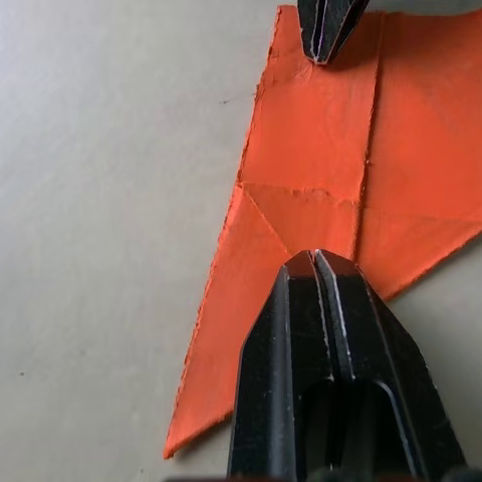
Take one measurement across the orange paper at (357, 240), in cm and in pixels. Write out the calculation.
Physical span ≈ 5.9 cm
Edge pixels: (229, 207), (437, 262)
Span in pixels = √((437 − 229)² + (262 − 207)²) = 215 px
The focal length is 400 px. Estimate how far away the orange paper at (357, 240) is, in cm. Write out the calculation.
Depth = focal length × physical span / span in pixels = 400 × 5.9 / 215 = 11.0 cm
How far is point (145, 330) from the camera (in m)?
0.10
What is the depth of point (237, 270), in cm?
10.7
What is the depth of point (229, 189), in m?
0.12
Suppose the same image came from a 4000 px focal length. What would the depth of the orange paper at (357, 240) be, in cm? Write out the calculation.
Depth = focal length × physical span / span in pixels = 4000 × 5.9 / 215 = 109.8 cm
